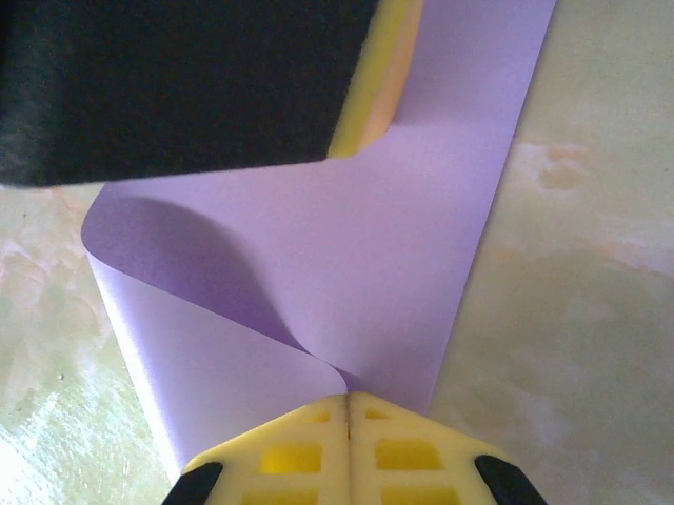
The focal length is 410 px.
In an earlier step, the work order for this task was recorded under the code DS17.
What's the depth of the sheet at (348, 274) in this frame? About 0.096 m
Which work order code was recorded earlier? The recorded work order code was DS17.
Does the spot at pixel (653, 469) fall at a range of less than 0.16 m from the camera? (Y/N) Y
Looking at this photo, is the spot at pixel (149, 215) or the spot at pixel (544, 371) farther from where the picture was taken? The spot at pixel (149, 215)
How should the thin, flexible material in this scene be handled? Gently, to avoid creasing or tearing it
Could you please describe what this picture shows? Yellow gripper fingers are closed at the edge of a purple sheet that is partly folded over on a pale marbled surface, with a black and yellow object in the upper left.
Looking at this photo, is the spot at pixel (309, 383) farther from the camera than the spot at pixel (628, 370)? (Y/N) Y
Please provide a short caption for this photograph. Gripper folding a purple sheet
